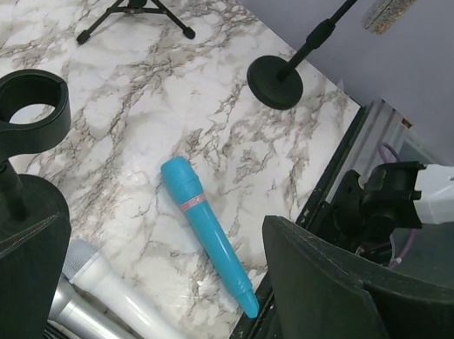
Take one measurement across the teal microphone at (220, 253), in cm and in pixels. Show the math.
True size ≈ 23.5 cm
Edge pixels: (170, 160), (254, 317)
Size in the image = √((254 − 170)² + (317 − 160)²) = 178 px
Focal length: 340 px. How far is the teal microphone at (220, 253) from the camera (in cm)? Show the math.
Distance from the camera = focal length × true size ÷ size in the image = 340 × 23.5 ÷ 178 = 44.9 cm
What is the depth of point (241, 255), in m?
0.489
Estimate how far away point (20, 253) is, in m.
0.103
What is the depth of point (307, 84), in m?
0.654
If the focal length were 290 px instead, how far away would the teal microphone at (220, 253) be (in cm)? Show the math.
Distance from the camera = focal length × true size ÷ size in the image = 290 × 23.5 ÷ 178 = 38.3 cm
